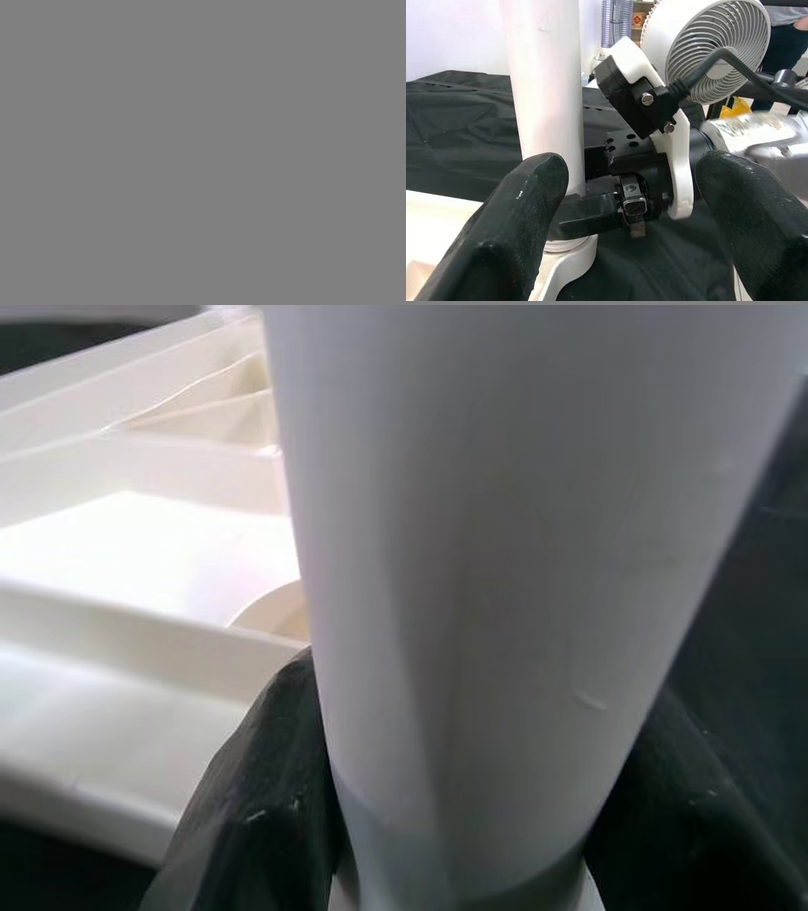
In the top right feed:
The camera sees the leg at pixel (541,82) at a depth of 14.8 centimetres.
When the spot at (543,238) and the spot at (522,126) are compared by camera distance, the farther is the spot at (522,126).
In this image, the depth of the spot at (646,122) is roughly 14.0 centimetres.
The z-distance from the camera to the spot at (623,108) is 13.6 centimetres.
